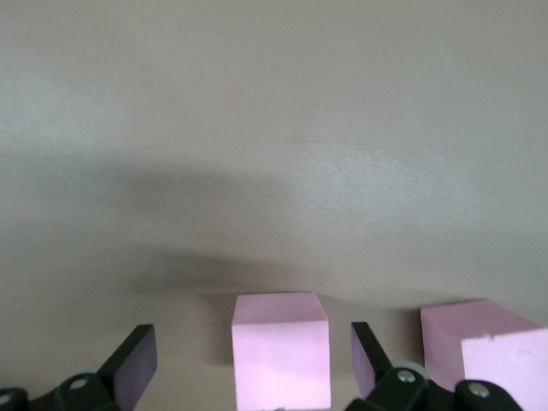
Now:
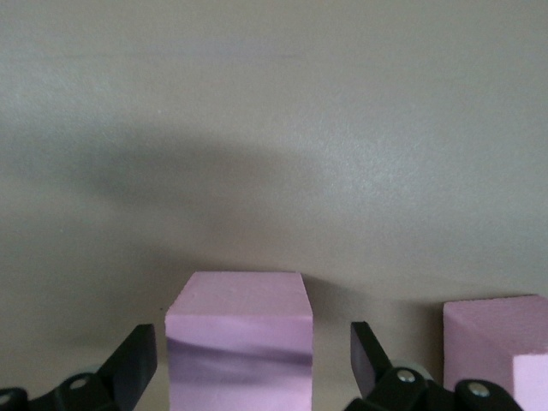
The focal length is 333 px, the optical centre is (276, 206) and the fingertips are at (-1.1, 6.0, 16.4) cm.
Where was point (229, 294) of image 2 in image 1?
[268, 309]
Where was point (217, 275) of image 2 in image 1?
[255, 296]
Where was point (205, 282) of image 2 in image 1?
[249, 302]
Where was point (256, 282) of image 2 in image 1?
[284, 300]
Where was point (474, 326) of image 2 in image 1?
[441, 324]
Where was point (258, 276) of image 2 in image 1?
[285, 295]
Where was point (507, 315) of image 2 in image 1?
[464, 314]
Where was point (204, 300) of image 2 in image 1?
[253, 314]
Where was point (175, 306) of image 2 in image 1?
[236, 319]
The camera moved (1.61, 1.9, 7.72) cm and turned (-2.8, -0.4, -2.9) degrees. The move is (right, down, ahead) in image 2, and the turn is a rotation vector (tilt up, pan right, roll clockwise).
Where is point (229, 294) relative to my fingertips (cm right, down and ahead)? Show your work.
In image 1: (268, 309)
Lens distortion: small
With the camera's turn undone = (268, 309) rotated by (2.8, 0.4, 2.9) degrees = (266, 291)
Disparity in x = 266 - 229 = 37 px
Pixels from centre = 266 - 276 = -10 px
Depth = (focal length * move right - pixels from centre * move ahead) / disparity = (333 * 1.61 - (-10) * 7.72) / 37 = (536.13 - (-77.2)) / 37 = 613.33 / 37 = 16.6 cm
Right of the camera = (x - centre x) * depth / focal length = (229 - 276) * 16.6 / 333 = -2.3 cm
Down from the camera = (y - centre y) * depth / focal length = (294 - 206) * 16.6 / 333 = 4.4 cm
From the fingertips = (right, down, depth) - fingertips = (-2.3, 4.4, 16.6) - (-1.1, 6.0, 16.4) = (-1.2, -1.6, 0.2) cm
Would closing now pinch that exact spot? maybe
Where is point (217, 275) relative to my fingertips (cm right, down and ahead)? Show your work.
In image 1: (255, 296)
Lens distortion: small
With the camera's turn undone = (255, 296) rotated by (2.8, 0.4, 2.9) degrees = (254, 278)
Disparity in x = 254 - 217 = 37 px
Pixels from centre = 254 - 276 = -22 px
Depth = (focal length * move right - pixels from centre * move ahead) / disparity = (333 * 1.61 - (-22) * 7.72) / 37 = (536.13 - (-169.84)) / 37 = 705.97 / 37 = 19.1 cm
Right of the camera = (x - centre x) * depth / focal length = (217 - 276) * 19.1 / 333 = -3.4 cm
Down from the camera = (y - centre y) * depth / focal length = (275 - 206) * 19.1 / 333 = 4.0 cm
From the fingertips = (right, down, depth) - fingertips = (-3.4, 4.0, 19.1) - (-1.1, 6.0, 16.4) = (-2.3, -2.0, 2.7) cm
Would closing now pinch that exact spot? no
